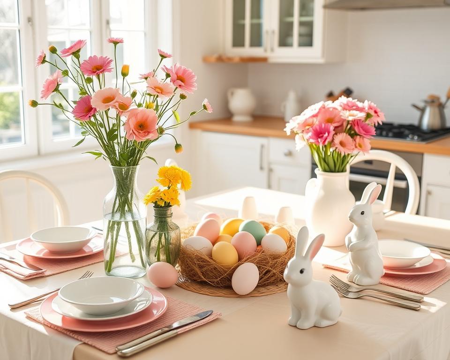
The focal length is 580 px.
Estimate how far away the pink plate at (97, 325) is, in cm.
112.9
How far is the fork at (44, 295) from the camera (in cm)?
124.6
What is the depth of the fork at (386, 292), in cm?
131.5
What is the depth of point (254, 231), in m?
1.449
